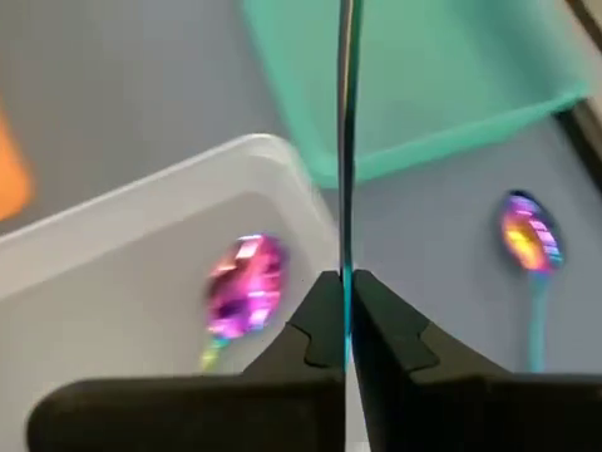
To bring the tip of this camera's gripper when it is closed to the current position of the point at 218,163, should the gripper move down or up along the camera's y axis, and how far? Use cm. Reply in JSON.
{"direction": "up", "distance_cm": 6.1}

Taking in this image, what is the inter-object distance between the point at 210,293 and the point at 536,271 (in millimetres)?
223

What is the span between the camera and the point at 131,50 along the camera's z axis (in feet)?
0.964

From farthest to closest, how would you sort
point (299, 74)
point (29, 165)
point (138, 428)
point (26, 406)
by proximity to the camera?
point (299, 74)
point (29, 165)
point (26, 406)
point (138, 428)

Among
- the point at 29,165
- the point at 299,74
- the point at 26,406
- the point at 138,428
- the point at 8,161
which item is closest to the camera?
the point at 138,428

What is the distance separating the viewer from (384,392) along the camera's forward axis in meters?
0.073

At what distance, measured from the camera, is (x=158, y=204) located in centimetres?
26.7

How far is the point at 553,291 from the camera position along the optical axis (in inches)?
11.11

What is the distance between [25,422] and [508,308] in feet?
0.996

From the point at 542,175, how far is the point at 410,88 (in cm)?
11.9

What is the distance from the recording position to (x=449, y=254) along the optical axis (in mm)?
280

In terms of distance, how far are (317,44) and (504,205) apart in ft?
0.603

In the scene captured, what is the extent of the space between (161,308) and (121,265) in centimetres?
3.7

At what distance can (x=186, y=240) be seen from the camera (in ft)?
0.861

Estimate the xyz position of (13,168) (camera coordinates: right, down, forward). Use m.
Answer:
(-0.146, -0.029, 0.205)

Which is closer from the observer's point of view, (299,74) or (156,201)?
(156,201)

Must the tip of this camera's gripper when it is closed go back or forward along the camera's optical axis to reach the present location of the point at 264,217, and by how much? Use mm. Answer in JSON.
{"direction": "forward", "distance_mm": 163}

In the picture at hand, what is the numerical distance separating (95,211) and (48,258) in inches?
1.55

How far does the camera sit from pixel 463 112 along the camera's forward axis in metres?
0.307

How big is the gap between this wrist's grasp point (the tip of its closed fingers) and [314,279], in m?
0.157

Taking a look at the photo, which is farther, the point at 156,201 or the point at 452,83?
the point at 452,83

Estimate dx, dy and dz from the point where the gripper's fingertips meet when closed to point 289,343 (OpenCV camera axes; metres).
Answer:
(-0.013, 0.001, -0.041)

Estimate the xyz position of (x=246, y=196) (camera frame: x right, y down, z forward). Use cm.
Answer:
(-3.7, -2.0, 27.5)

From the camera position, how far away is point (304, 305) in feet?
0.276

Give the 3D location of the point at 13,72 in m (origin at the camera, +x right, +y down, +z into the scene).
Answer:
(-0.198, -0.106, 0.279)

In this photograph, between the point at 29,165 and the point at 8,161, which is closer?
the point at 8,161

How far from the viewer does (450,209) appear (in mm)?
289
